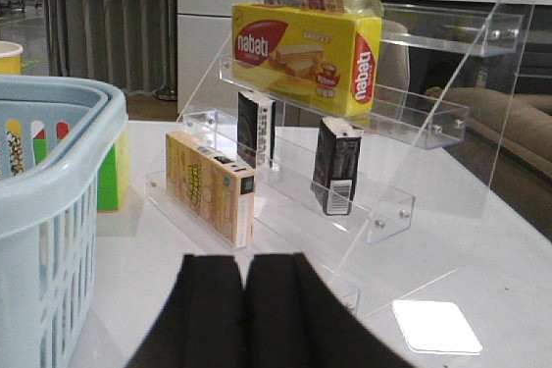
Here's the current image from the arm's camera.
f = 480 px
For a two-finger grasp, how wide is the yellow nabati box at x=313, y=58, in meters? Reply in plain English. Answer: That'd be about 0.094 meters.
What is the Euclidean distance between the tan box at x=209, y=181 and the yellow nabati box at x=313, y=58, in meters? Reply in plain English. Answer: Around 0.167 meters, point to point.
